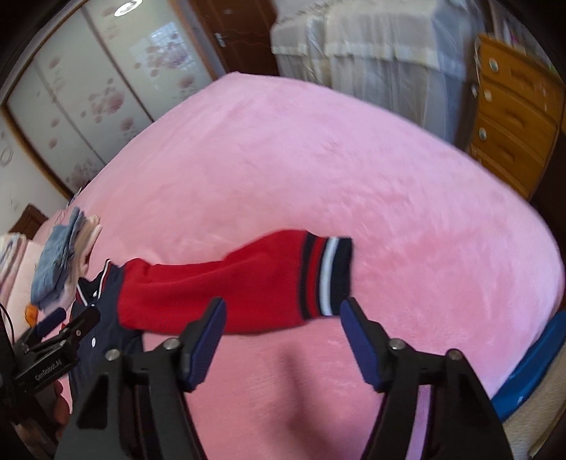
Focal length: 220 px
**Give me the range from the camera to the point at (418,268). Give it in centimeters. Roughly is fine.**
The camera is 15 centimeters from the point at (418,268).

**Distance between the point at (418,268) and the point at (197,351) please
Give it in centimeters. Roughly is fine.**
Straight line: 17 centimeters.

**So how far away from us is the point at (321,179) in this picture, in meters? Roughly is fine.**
Roughly 0.24 meters.

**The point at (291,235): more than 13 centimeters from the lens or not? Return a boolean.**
True

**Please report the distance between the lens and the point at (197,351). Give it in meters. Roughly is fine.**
It's roughly 0.07 meters from the lens.

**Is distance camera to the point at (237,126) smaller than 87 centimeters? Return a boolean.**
True

